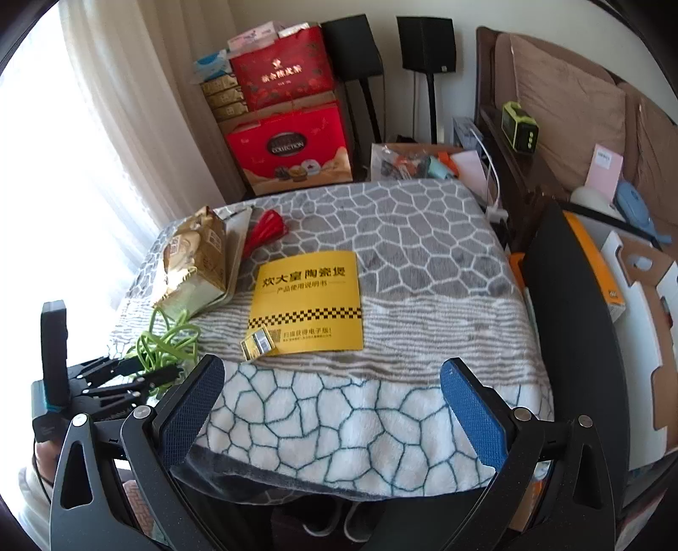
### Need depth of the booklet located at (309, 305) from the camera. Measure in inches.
~10.3 inches

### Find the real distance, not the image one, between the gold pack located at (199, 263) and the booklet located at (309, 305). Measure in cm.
~13.0 centimetres

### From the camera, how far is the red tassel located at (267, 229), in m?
~0.342 metres

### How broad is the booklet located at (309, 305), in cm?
~12.2 centimetres

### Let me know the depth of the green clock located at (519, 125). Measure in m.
~0.374 metres

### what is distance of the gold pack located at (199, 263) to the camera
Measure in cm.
~26.0 centimetres

